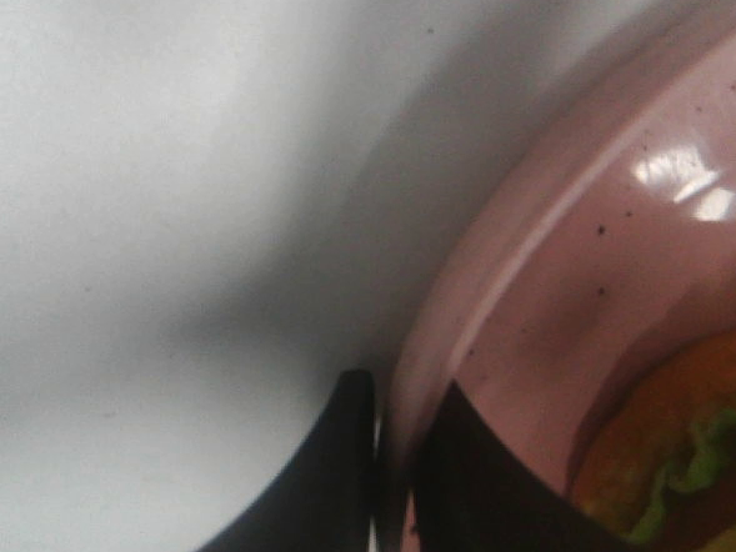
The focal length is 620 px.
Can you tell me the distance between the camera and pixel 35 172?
3.53 inches

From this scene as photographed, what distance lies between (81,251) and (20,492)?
4.9 cm

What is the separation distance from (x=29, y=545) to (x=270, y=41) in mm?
102

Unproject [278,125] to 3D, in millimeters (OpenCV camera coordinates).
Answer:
(-14, -23, 95)

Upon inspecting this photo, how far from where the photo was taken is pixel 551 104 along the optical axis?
0.104 meters

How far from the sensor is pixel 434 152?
103 millimetres

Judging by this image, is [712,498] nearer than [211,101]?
No

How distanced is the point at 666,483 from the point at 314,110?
100 mm

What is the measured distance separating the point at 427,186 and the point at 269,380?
0.046m

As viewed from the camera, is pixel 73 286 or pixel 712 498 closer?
pixel 73 286

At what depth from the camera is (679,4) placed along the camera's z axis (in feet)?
0.332

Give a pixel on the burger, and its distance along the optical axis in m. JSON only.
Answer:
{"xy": [680, 475], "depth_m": 0.125}

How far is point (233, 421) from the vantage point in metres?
0.119

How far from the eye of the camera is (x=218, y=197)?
9.8 cm

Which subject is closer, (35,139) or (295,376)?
(35,139)

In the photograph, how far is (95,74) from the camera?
0.280 ft

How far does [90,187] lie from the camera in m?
0.092

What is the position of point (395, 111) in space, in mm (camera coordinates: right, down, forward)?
(4, -26, 98)
